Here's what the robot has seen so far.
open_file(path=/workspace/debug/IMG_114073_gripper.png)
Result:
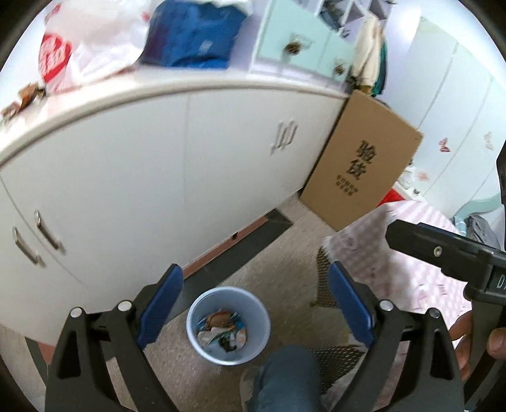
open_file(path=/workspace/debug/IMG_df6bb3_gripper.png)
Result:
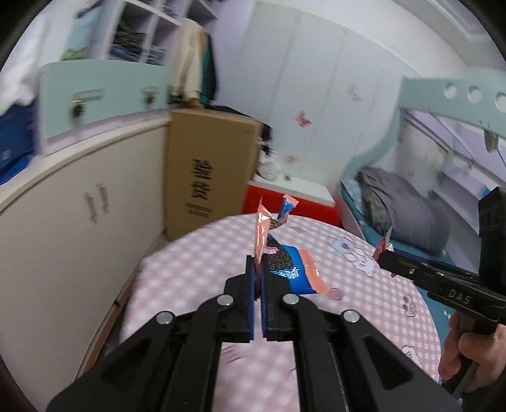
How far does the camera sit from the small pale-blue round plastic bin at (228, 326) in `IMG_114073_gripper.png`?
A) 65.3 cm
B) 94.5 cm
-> A
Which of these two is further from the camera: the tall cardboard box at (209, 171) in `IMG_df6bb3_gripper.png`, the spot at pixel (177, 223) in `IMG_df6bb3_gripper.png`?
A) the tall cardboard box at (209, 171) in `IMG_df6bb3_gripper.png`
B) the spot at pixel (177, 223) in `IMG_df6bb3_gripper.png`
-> B
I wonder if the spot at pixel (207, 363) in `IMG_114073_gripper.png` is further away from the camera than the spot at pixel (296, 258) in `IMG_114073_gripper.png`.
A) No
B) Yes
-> A
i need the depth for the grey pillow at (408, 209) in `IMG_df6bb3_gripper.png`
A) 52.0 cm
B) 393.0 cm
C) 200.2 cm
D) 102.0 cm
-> D
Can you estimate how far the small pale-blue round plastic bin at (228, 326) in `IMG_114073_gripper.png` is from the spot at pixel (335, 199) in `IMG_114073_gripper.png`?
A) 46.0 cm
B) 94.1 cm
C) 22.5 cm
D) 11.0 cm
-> B
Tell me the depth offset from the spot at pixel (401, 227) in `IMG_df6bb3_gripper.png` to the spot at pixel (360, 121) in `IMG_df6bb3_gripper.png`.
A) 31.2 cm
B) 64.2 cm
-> A
